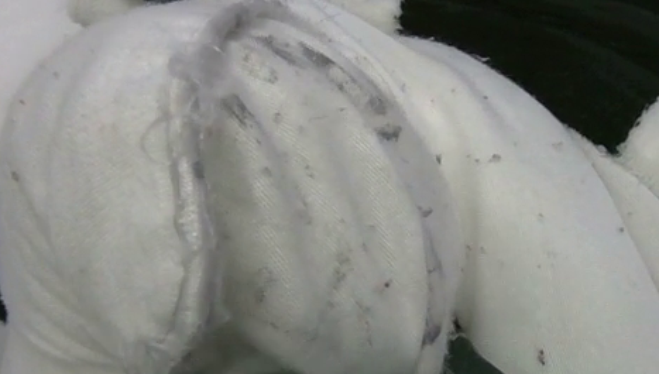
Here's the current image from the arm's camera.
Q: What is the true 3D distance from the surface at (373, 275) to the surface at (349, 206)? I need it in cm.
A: 1.1
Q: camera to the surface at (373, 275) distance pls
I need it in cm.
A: 9.4
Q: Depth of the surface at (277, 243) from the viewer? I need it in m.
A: 0.093
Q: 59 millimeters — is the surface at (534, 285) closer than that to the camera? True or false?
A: False
